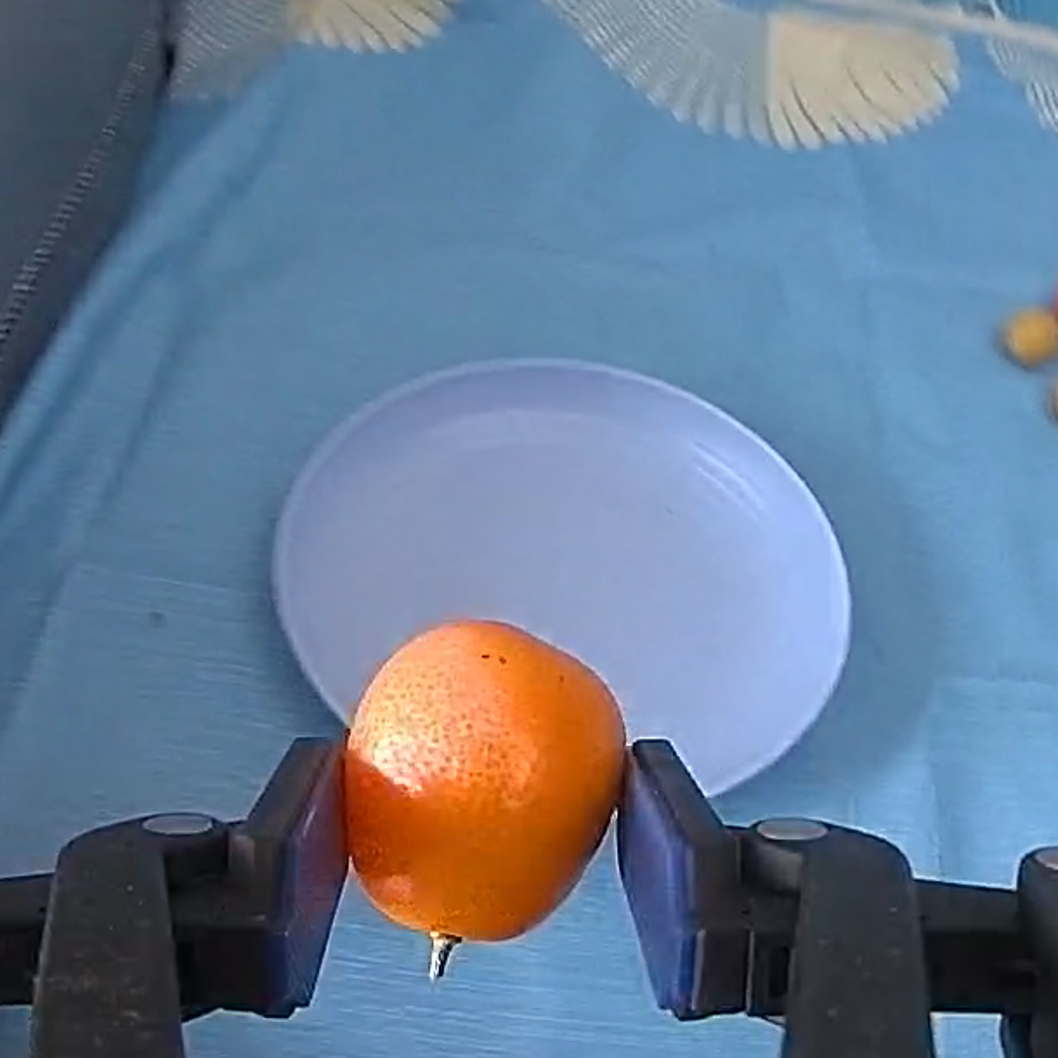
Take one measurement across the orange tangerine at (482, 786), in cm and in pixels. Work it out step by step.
True span ~ 3.3 cm
Endpoints: (382, 665), (570, 892)
Span in the image = sqrt((570 - 382)**2 + (892 - 665)**2) = 295 px
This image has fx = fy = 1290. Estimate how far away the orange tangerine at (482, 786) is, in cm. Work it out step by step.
Depth = focal length * true span / span in the image = 1290 * 3.3 / 295 = 14.4 cm
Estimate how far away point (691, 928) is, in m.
0.10
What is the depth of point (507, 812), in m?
0.13
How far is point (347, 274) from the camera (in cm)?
56.1
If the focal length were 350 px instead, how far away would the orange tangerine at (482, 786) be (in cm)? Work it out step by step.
Depth = focal length * true span / span in the image = 350 * 3.3 / 295 = 3.9 cm
